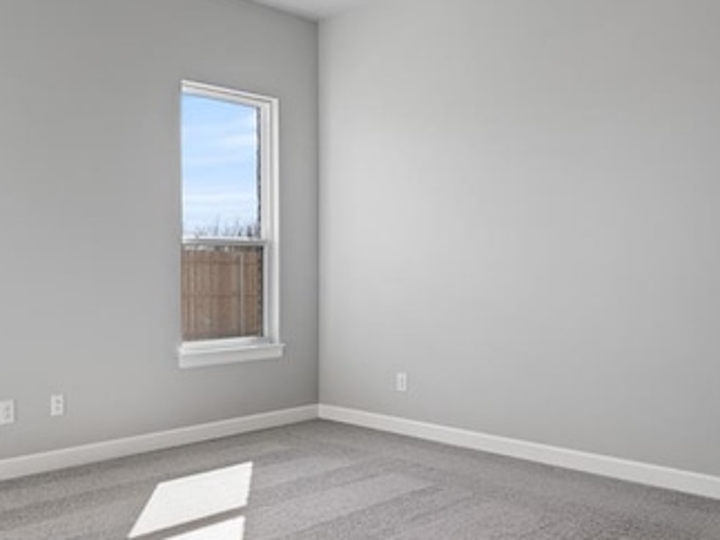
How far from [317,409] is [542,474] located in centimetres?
186

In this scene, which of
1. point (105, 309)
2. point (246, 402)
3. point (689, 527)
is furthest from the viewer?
point (246, 402)

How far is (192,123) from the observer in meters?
4.91

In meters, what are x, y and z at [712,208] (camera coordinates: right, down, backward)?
(1.68, -0.30, -4.08)

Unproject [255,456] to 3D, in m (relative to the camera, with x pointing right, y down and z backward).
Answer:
(-0.63, 1.11, -4.46)

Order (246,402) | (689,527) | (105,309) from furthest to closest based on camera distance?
(246,402)
(105,309)
(689,527)

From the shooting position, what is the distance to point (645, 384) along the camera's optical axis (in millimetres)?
4274

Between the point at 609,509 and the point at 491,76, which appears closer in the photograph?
the point at 609,509

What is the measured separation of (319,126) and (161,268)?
70.4 inches

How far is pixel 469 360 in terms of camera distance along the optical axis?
4932 mm

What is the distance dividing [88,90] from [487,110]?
7.92ft

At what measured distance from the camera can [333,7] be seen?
214 inches

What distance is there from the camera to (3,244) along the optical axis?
3.75m

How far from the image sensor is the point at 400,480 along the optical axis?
4098mm

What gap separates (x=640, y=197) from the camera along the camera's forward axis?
4.29m

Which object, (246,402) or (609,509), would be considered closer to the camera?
(609,509)

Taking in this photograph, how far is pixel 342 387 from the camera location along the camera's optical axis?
220 inches

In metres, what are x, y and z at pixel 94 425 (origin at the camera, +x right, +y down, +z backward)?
(-1.54, 0.90, -4.20)

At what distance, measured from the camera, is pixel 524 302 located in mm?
4705

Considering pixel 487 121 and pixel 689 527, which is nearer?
pixel 689 527

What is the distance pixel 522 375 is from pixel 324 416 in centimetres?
161

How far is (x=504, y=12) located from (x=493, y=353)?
2050 mm

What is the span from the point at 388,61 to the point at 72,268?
8.53 feet
